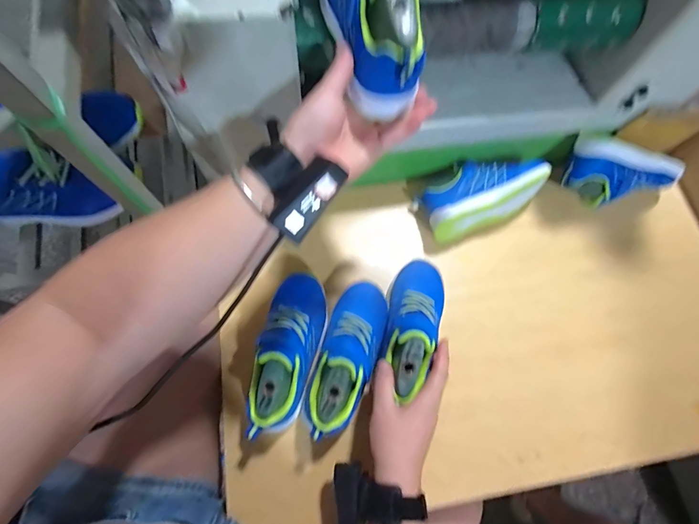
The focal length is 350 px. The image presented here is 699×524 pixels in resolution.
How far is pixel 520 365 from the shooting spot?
20.15 inches

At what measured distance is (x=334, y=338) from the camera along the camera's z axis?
44.0 centimetres

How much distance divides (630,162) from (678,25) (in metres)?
0.18

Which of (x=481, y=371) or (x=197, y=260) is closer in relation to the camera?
(x=197, y=260)

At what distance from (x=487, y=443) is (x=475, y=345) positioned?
0.13 metres

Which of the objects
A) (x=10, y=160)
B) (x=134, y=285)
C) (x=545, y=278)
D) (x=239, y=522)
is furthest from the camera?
(x=545, y=278)

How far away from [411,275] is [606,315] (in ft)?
1.00

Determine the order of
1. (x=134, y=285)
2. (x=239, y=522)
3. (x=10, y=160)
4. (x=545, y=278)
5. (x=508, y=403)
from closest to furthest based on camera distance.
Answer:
1. (x=134, y=285)
2. (x=10, y=160)
3. (x=239, y=522)
4. (x=508, y=403)
5. (x=545, y=278)

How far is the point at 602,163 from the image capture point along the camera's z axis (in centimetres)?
53.5

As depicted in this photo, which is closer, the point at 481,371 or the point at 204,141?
the point at 204,141

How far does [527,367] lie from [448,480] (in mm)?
191

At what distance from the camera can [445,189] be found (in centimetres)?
54.6

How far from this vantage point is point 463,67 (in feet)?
1.74

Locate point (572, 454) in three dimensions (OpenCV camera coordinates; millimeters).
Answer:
(298, 258, 473)

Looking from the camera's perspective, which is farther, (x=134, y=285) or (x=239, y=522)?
(x=239, y=522)

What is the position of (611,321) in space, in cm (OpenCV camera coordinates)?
(39.6, 9.0, 53.2)

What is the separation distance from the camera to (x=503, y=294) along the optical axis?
0.56 meters

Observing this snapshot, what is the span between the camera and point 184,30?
306mm

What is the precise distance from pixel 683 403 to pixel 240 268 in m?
0.62

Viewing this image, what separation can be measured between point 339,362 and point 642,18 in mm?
549

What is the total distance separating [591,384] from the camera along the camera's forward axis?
50.2 cm

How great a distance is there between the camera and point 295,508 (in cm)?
43.6

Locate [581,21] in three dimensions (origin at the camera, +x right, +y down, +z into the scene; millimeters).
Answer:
(275, -285, 418)
